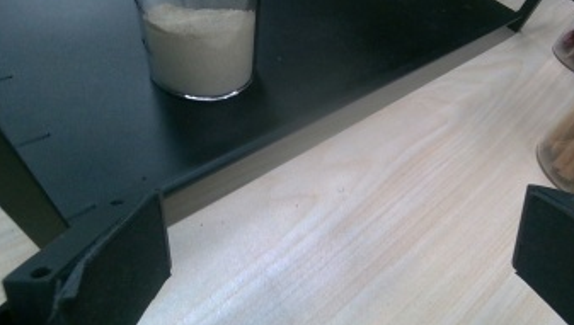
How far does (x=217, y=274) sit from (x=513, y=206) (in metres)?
0.163

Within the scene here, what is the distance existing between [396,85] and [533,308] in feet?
0.514

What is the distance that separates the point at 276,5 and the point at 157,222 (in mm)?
230

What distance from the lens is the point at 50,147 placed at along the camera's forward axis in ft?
0.553

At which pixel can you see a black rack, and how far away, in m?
(55, 99), 0.186 m

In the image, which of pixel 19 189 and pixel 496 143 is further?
pixel 496 143

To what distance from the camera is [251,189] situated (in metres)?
0.183

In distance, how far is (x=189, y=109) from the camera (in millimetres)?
194

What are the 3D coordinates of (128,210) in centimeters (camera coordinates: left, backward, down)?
(3.2, -7.7, 1.0)

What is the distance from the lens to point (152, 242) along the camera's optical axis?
8.3cm

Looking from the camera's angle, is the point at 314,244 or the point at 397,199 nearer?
the point at 314,244

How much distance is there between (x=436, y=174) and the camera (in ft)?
0.676

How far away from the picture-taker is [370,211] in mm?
184

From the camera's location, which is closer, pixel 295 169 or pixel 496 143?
pixel 295 169

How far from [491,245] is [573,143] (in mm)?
85

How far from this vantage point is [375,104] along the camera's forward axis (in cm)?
23.7

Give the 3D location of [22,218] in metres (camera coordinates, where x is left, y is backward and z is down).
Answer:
(0.075, -0.108, 0.016)

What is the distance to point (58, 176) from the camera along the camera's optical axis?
0.160 m
